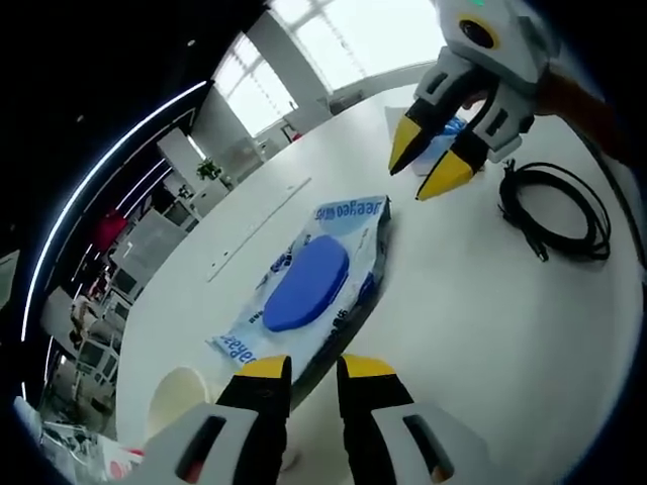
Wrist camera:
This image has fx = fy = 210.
- From where this photo was taken, how far away is the spot at pixel <467, 283>? Roughly is fine.
- Depth: 130 mm.
- Which is the closer of the two, the spot at pixel <267, 396> or the spot at pixel <320, 86>?
- The spot at pixel <267, 396> is in front.
- Work out which of the spot at pixel <238, 133> and the spot at pixel <338, 146> is closer to the camera.
- The closer one is the spot at pixel <338, 146>.
